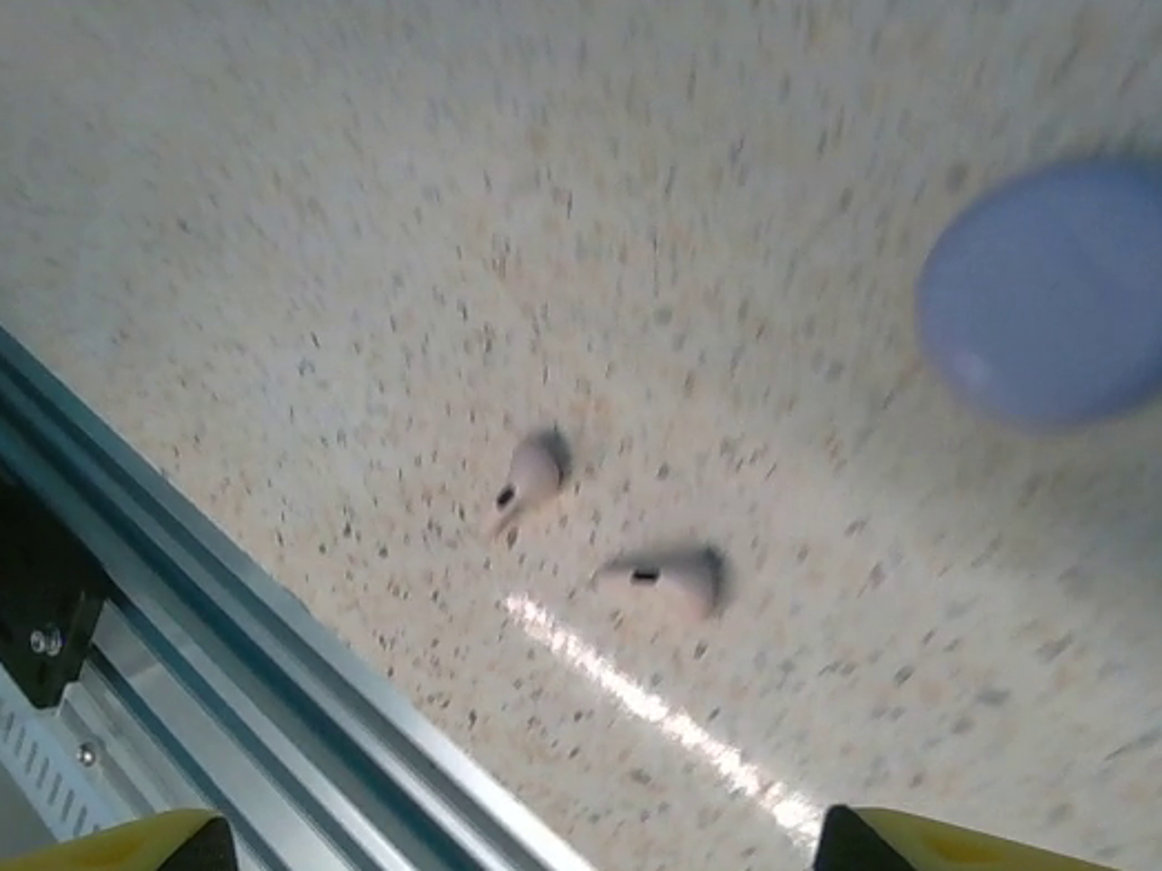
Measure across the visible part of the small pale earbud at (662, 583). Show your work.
Physical size: about 3.4 cm
Endpoints: (597, 583), (724, 583)
Size in the image = 724 - 597 = 127 px
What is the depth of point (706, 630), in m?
0.214
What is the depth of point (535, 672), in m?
0.241
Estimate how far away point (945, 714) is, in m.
0.185
